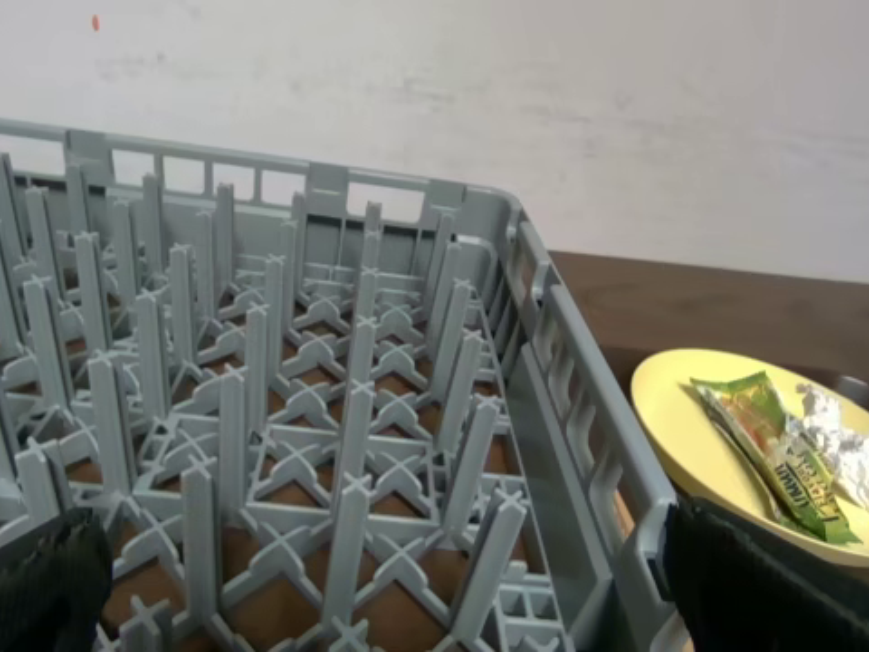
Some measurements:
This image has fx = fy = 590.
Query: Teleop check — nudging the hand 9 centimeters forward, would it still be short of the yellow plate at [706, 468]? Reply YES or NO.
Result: YES.
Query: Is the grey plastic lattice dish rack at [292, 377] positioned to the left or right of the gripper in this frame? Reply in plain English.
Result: I'd say left.
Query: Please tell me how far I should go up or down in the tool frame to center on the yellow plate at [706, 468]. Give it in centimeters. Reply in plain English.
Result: In the gripper frame, the vertical correction needed to align with the yellow plate at [706, 468] is 16.3 centimeters down.
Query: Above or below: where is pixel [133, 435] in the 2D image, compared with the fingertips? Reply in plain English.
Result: Pixel [133, 435] appears above the fingertips in the 2D image.
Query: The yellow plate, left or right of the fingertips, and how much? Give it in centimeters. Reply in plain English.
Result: Roughly 20.1 centimeters to the right for the yellow plate.
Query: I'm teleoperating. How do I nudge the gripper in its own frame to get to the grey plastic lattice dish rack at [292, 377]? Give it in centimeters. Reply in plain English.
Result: In the gripper's own frame, the offset from the fingertips to the grey plastic lattice dish rack at [292, 377] is 5.6 centimeters to the left, 12.5 centimeters down and 25.7 centimeters forward.
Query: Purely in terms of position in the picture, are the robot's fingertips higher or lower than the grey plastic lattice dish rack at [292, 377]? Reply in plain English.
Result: The robot's fingertips are lower in the picture.
